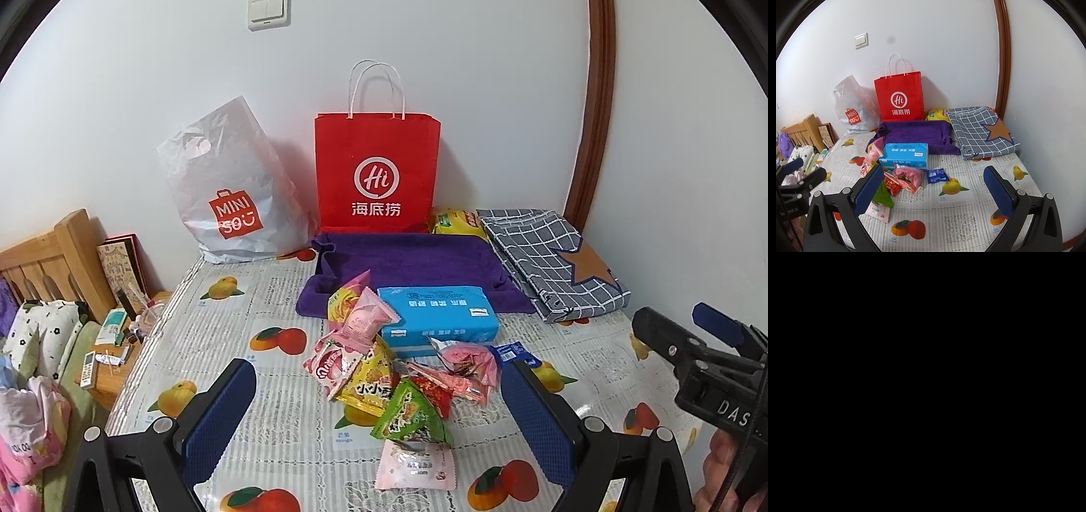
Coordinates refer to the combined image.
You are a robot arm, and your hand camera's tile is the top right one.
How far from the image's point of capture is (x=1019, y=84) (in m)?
0.460

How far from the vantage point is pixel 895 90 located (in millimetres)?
523

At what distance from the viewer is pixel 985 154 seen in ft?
1.279

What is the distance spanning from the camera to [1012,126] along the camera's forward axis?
583 millimetres

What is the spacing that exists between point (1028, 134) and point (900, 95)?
2.134 ft

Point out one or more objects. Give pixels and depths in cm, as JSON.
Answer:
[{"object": "checked grey cloth", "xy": [981, 130], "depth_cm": 52.3}, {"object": "pink packet", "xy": [910, 174], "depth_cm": 30.2}, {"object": "yellow packet", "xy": [937, 115], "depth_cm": 62.9}, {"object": "small dark blue packet", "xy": [937, 175], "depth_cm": 33.8}]

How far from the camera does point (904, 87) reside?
0.515 metres

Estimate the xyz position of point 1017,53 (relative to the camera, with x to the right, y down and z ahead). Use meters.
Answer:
(0.425, -0.398, 0.389)

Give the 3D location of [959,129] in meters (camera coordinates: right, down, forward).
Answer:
(0.106, -0.009, 0.484)

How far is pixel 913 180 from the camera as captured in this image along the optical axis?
30.9 cm

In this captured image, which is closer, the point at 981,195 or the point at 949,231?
the point at 949,231

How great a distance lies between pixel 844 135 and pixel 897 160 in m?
0.490

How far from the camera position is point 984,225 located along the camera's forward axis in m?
0.203

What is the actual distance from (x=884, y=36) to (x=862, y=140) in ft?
1.864

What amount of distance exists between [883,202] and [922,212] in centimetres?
10.0

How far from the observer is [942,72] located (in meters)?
0.586

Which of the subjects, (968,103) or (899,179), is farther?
(968,103)

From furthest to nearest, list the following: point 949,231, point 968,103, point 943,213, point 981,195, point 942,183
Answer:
point 968,103 > point 942,183 > point 981,195 > point 943,213 > point 949,231
